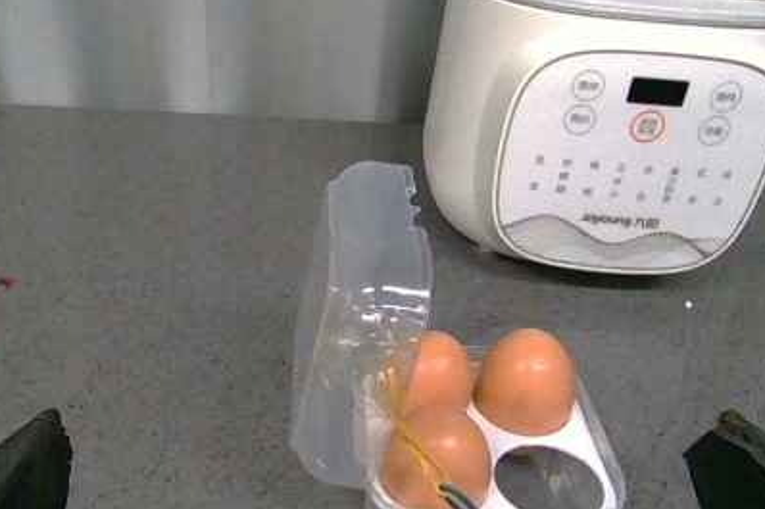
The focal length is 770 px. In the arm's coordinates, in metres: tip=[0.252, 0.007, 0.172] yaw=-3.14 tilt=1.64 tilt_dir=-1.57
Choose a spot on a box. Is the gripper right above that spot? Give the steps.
Box: at (554, 502)
Spot straight below the gripper: below the image
Offset right in the image ≈ 0.087 m
Offset up in the image ≈ 0.142 m
Image right, in the arm's axes = (cos(yaw), sin(yaw)) = (cos(-3.14), sin(-3.14)) = (-1.000, -0.002)
Image up, in the arm's axes = (-sin(yaw), cos(yaw)) = (0.002, -1.000)
Move = offset right × image right + offset up × image up = 0.087 × (-1.000, -0.002) + 0.142 × (0.002, -1.000) = (-0.087, -0.142) m
New position = tip + move = (0.252, 0.007) + (-0.087, -0.142) = (0.165, -0.135) m
Distance to move = √((-0.087)² + (-0.142)²) = 0.167 m
Lined up (within 0.02 m)? 0.167 ≥ 0.02, so no
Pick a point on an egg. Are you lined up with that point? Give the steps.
Egg: at (525, 387)
Spot straight below the gripper: below the image
Offset right in the image ≈ 0.080 m
Offset up in the image ≈ 0.176 m
Image right, in the arm's axes = (cos(yaw), sin(yaw)) = (cos(-3.14), sin(-3.14)) = (-1.000, -0.002)
Image up, in the arm's axes = (-sin(yaw), cos(yaw)) = (0.002, -1.000)
Move = offset right × image right + offset up × image up = 0.080 × (-1.000, -0.002) + 0.176 × (0.002, -1.000) = (-0.080, -0.176) m
New position = tip + move = (0.252, 0.007) + (-0.080, -0.176) = (0.172, -0.169) m
Distance to move = √((-0.080)² + (-0.176)²) = 0.193 m
Lined up (within 0.02 m)? 0.193 ≥ 0.02, so no
